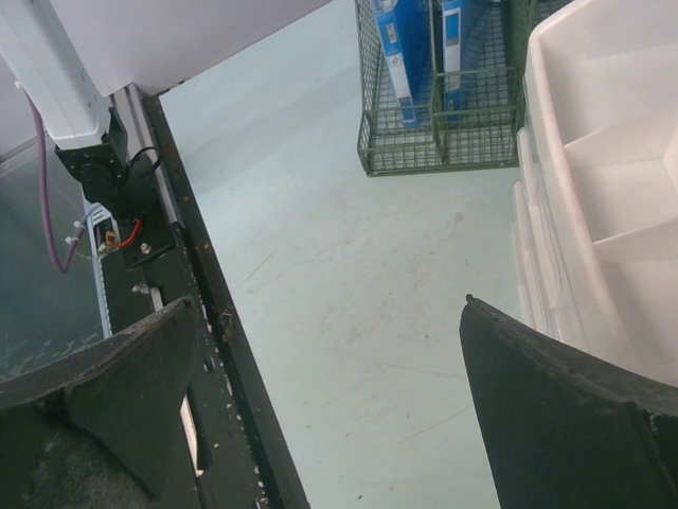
In this image, the depth of pixel x=195, y=375 is roughly 489 millimeters.
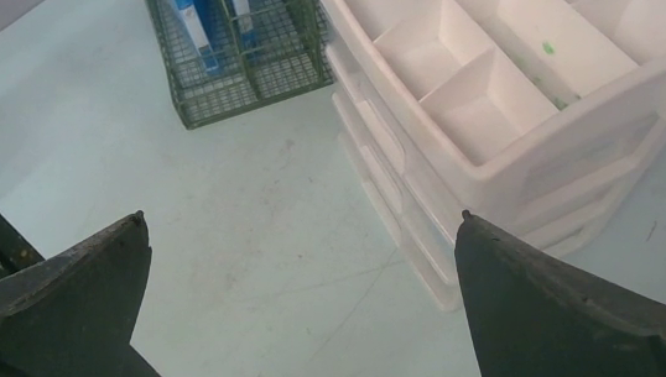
In this image, the depth of pixel x=20, y=187 is roughly 611 millimeters.
